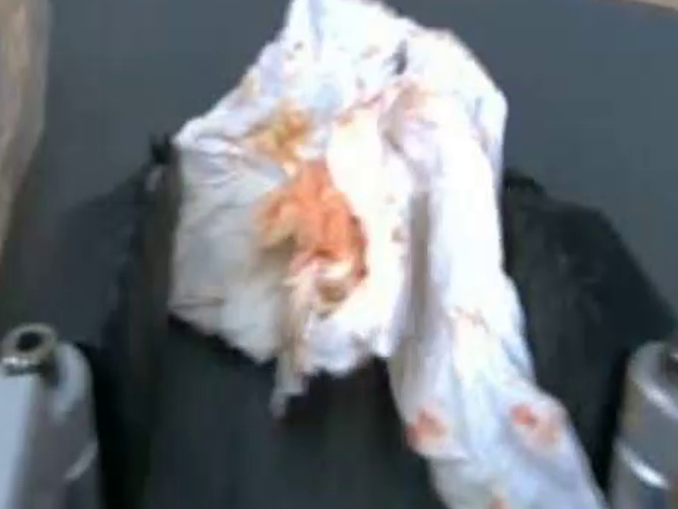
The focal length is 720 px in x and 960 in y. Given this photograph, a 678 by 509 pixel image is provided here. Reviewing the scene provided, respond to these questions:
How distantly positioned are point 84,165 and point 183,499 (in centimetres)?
6.0

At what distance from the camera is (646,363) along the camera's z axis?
78mm

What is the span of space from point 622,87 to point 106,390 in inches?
5.14

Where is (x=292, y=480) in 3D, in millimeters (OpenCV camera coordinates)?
(-7, 23, 100)

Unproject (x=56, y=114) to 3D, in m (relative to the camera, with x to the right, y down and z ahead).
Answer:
(-0.059, -0.022, 0.144)

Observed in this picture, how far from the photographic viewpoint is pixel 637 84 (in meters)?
0.167

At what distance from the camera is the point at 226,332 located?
0.105 m

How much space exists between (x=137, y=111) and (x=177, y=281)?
50 mm

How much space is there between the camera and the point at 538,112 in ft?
0.513

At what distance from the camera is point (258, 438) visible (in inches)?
4.02

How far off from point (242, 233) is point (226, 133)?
0.052ft

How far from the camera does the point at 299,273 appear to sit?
10.5cm

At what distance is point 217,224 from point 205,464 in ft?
0.087

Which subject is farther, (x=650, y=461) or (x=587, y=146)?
(x=587, y=146)

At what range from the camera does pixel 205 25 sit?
16.7cm

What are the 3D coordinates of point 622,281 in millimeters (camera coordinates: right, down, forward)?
(32, 2, 88)

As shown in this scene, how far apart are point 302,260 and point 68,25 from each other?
91 millimetres

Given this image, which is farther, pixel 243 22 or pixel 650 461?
pixel 243 22

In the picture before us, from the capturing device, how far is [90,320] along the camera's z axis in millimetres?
79

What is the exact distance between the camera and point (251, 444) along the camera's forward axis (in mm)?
102
